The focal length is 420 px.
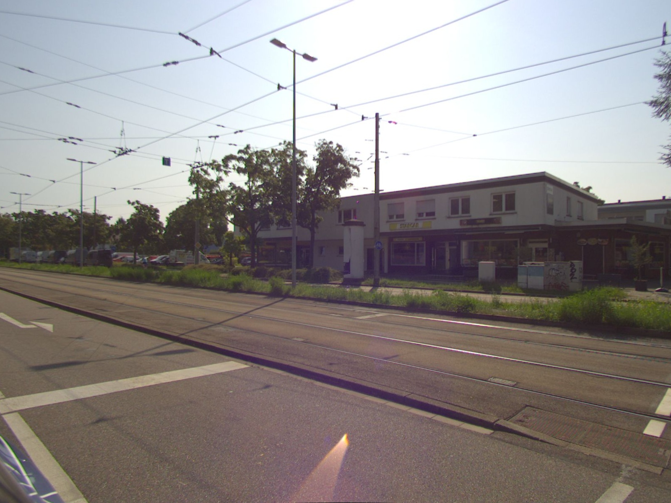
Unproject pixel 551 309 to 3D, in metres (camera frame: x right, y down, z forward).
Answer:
(5.53, 1.43, 10.53)

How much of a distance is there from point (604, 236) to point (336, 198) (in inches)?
777

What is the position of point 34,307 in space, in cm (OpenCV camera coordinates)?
(-1052, 189, 1493)

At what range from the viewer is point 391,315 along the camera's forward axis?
12.2 meters

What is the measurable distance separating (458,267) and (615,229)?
34.8 ft

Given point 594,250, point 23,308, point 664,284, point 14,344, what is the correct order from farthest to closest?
point 594,250, point 664,284, point 23,308, point 14,344

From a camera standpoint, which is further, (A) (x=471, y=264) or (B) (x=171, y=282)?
(A) (x=471, y=264)

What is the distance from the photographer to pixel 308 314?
12018 millimetres

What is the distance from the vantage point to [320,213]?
4047 cm

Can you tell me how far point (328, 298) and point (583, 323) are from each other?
8132mm

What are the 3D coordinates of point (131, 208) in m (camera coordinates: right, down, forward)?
(-27.94, -5.73, 58.09)

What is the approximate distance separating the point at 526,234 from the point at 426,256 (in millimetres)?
8223

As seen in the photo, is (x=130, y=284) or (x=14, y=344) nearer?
(x=14, y=344)

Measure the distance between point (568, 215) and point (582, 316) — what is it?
2396 cm

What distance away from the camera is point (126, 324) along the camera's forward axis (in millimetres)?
10049

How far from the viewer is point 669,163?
98.6 ft

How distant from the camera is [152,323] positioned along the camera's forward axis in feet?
33.4

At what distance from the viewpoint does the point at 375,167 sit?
88.9 ft

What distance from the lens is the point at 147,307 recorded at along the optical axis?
14.1m

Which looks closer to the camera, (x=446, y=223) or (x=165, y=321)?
(x=165, y=321)

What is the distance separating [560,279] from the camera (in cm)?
2002

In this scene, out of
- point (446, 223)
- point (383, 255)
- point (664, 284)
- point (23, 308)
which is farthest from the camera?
point (383, 255)

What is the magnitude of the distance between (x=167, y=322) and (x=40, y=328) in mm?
2685
